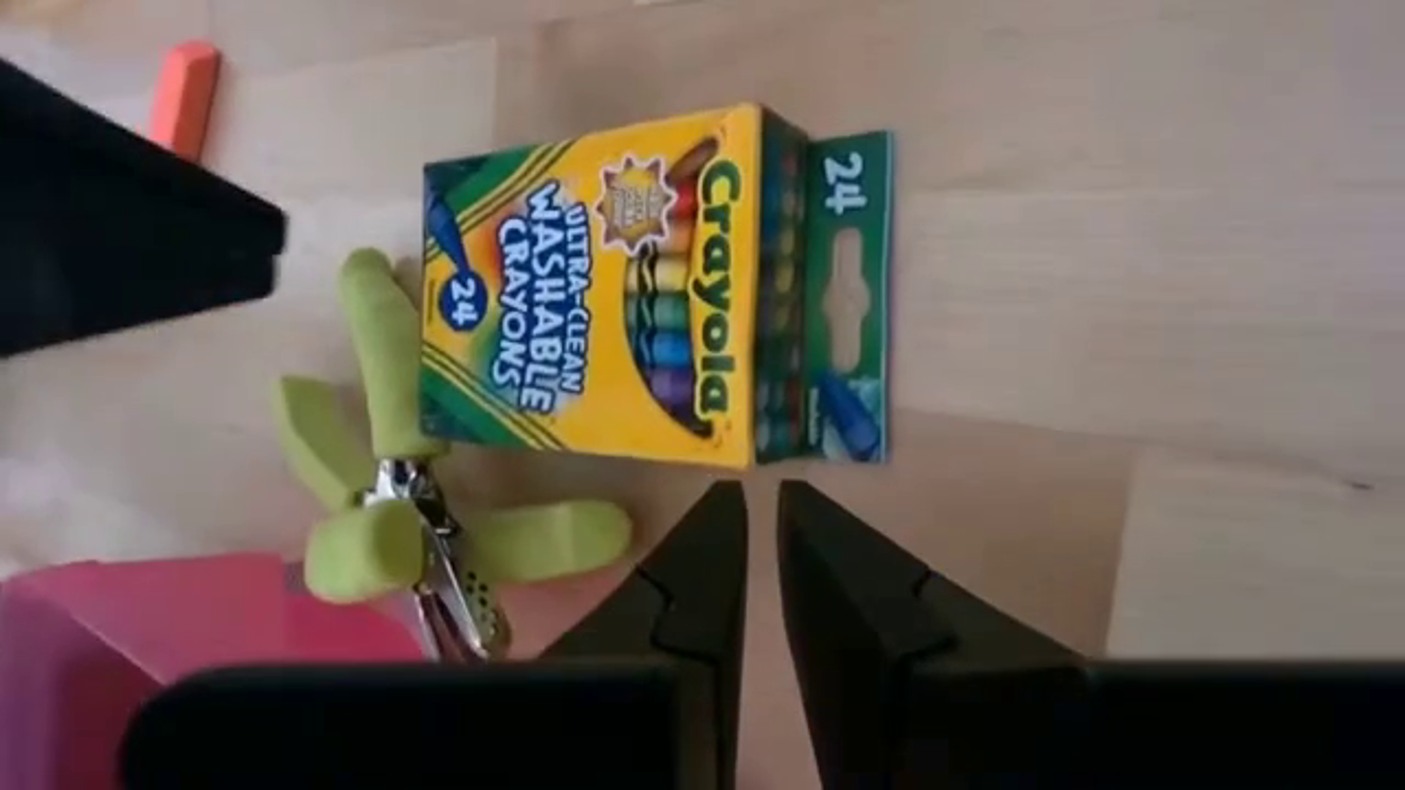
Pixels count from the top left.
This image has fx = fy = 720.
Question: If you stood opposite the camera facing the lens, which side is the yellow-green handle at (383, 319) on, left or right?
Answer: right

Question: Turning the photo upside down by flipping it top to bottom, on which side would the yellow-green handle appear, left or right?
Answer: left

